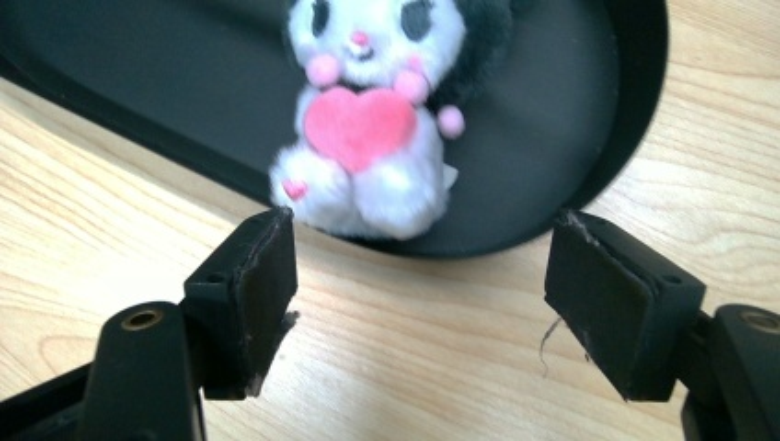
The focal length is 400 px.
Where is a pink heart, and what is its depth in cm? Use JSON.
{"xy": [359, 125], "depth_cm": 11.8}
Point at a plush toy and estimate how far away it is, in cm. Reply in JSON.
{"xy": [396, 57], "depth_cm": 12.1}
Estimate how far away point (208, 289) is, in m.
0.066
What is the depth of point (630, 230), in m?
0.154
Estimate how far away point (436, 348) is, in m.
0.154
